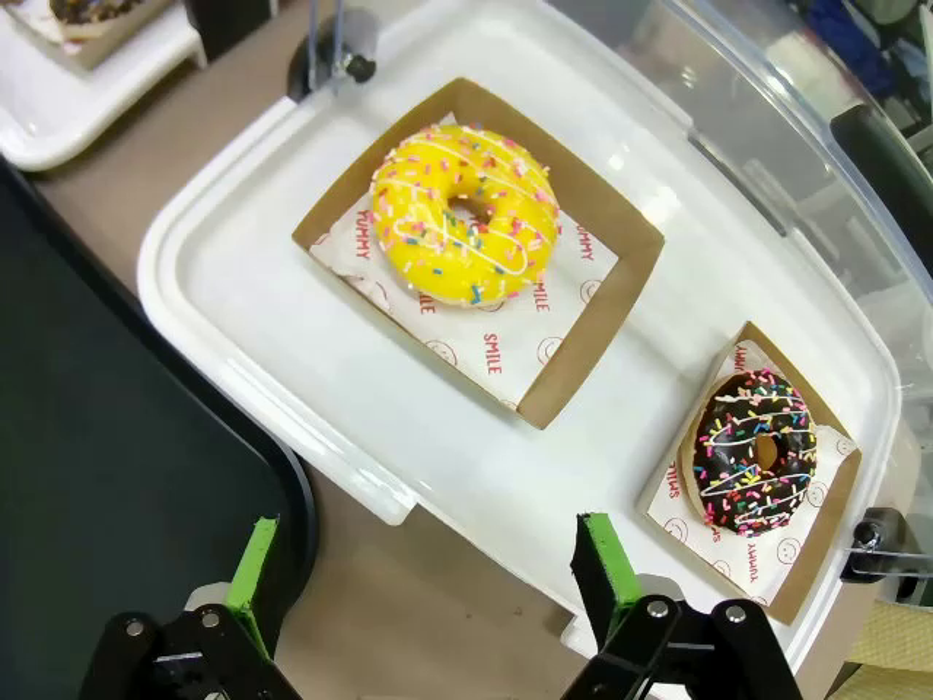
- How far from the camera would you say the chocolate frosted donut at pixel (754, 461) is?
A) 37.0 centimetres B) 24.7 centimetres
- B
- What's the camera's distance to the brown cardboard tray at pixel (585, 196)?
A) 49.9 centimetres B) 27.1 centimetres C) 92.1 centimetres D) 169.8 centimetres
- B
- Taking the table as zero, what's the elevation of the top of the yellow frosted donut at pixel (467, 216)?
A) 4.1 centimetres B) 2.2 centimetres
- A
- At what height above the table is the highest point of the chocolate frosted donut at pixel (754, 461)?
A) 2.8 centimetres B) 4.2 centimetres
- B
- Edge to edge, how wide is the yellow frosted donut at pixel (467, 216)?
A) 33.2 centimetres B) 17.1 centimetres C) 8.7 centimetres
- C
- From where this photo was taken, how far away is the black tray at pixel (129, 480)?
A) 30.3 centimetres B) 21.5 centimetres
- B
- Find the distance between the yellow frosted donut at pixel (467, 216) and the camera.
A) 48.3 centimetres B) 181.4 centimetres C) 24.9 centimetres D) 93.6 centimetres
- C
